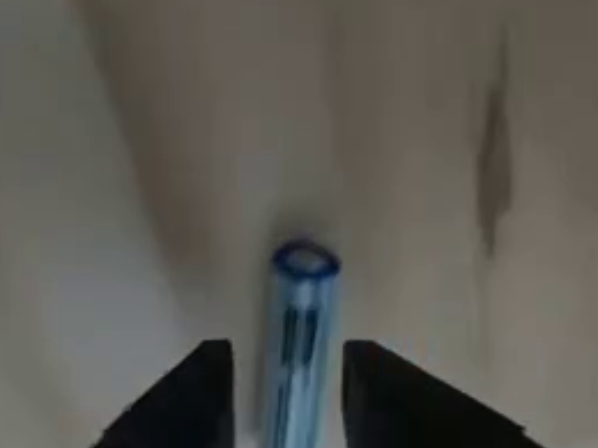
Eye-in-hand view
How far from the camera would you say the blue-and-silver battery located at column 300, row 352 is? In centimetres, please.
12.0 centimetres

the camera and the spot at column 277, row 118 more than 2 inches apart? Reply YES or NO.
YES

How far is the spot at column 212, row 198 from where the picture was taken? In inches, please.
4.3 inches

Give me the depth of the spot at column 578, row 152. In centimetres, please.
11.5 centimetres

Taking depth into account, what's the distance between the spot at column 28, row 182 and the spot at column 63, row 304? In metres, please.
0.021 metres

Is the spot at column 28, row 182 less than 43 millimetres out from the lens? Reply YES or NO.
NO

